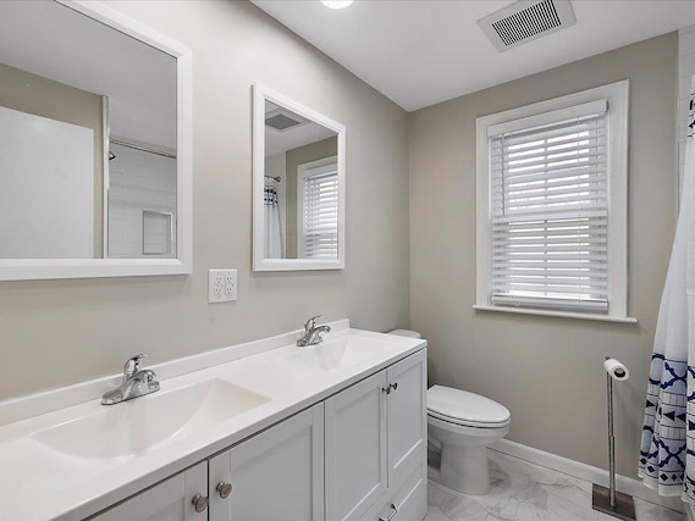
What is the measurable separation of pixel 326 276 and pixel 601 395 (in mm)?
1725

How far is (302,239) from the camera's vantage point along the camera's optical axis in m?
1.76

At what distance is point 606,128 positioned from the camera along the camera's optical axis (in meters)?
1.98

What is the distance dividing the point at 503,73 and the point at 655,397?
199cm

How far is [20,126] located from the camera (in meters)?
0.88

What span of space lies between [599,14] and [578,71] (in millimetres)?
421

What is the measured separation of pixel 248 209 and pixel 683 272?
1983 mm

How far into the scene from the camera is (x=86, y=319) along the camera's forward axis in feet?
3.26

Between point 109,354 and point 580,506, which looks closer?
point 109,354

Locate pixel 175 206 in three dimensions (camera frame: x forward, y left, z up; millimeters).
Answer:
(1215, 642, 199)

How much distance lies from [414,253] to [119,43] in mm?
2143

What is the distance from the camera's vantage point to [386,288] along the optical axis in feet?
7.94

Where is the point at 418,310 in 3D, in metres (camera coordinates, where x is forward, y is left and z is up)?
(2.65, -0.55, -0.39)

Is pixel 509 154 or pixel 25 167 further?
pixel 509 154

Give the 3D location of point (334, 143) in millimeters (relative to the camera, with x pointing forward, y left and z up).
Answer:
(1938, 83, 679)

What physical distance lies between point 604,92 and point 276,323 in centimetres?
223

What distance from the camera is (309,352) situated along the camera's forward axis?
1.59m

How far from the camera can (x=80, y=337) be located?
980 millimetres

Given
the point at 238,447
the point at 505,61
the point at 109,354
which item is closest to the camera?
the point at 238,447

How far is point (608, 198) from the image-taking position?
1.96 meters

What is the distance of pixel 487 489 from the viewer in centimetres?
191

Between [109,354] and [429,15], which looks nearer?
[109,354]

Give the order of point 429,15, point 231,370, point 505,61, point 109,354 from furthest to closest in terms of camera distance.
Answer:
point 505,61, point 429,15, point 231,370, point 109,354
